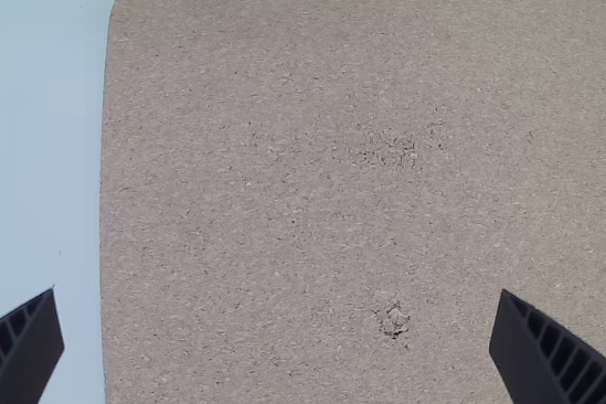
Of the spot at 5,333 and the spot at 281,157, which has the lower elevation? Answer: spot at 281,157
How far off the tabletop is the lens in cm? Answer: 24.5
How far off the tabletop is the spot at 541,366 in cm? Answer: 13.7
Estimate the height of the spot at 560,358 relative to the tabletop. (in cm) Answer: 13.8
